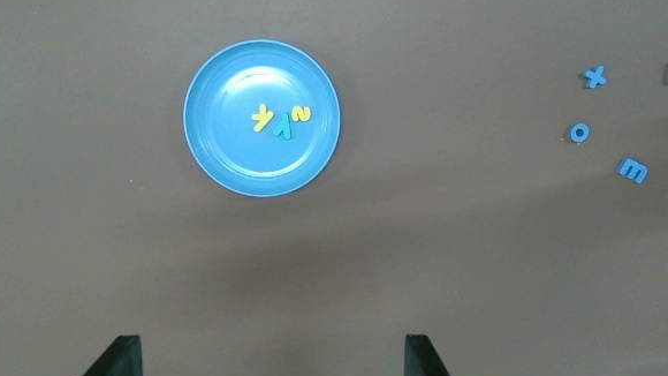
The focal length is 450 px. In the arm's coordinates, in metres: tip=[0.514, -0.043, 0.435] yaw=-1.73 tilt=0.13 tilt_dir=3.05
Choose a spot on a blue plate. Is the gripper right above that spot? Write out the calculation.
Blue plate: pixel (262, 110)
Going straight down, the gripper lands at: (291, 149)
Offset right in the picture ≈ -0.037 m
Offset up in the picture ≈ 0.053 m
Picture right, in the arm's axes = (cos(yaw), sin(yaw)) = (cos(-1.73), sin(-1.73)) = (-0.159, -0.987)
Picture up, in the arm's axes = (-sin(yaw), cos(yaw)) = (0.987, -0.159)
Move = offset right * picture right + offset up * picture up = -0.037 * (-0.159, -0.987) + 0.053 * (0.987, -0.159) = (0.058, 0.028) m
Goal = tip + move = (0.514, -0.043) + (0.058, 0.028) = (0.572, -0.015) m
Length of the move = sqrt(0.058^2 + 0.028^2) = 0.064 m
Lined up (within 0.02 m)? 0.064 >= 0.02, so no
